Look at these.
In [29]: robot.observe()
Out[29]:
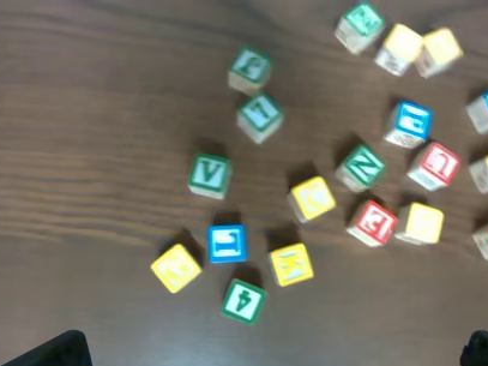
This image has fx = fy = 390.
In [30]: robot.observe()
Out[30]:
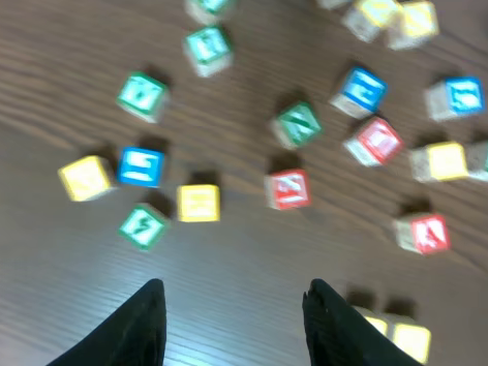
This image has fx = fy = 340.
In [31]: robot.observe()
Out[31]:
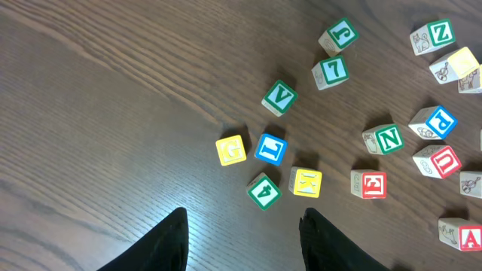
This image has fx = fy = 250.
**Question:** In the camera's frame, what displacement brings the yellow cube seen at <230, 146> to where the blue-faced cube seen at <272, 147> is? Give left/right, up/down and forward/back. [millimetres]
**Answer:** 49 mm to the right, 1 mm down, 1 mm forward

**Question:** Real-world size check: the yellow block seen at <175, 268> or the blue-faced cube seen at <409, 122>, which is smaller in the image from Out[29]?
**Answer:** the yellow block

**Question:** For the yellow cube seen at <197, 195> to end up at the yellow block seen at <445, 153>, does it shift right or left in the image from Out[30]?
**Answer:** right

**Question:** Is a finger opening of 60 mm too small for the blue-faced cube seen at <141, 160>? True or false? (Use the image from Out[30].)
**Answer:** false

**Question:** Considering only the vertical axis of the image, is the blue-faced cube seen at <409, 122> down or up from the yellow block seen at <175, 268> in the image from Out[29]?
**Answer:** up

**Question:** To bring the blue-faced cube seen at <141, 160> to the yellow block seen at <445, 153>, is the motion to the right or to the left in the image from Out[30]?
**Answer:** right

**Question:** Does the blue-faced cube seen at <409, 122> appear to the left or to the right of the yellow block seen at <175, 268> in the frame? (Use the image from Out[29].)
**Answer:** right

